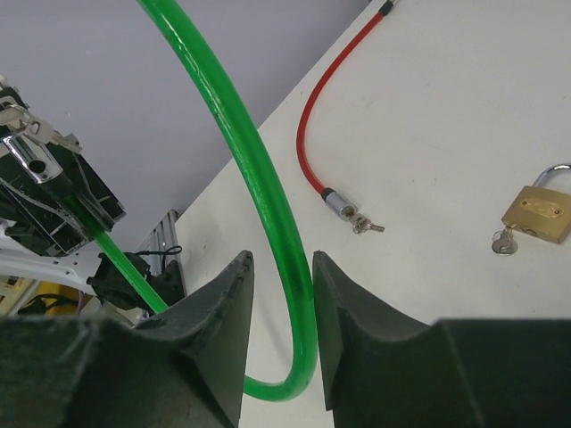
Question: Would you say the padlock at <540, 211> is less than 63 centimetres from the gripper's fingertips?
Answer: Yes.

